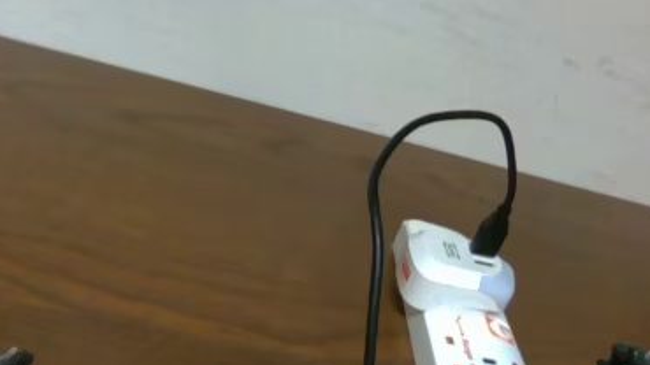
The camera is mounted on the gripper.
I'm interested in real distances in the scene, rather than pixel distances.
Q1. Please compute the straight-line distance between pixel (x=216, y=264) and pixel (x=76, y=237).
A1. Going straight from pixel (x=216, y=264) to pixel (x=76, y=237) covers 9.1 cm.

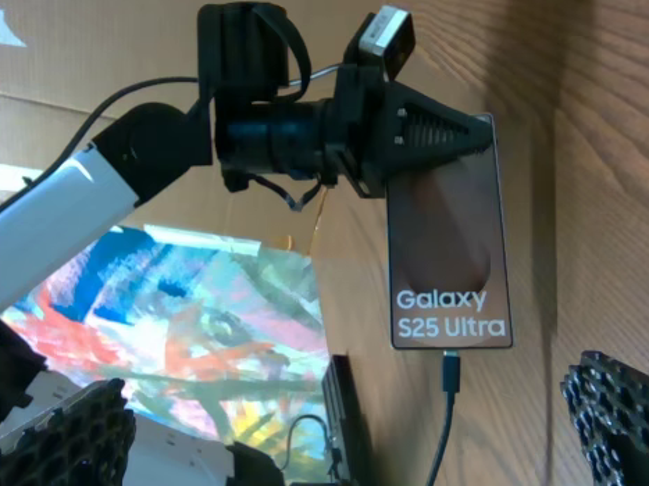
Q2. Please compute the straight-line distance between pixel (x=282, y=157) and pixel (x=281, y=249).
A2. Going straight from pixel (x=282, y=157) to pixel (x=281, y=249) covers 65.2 cm.

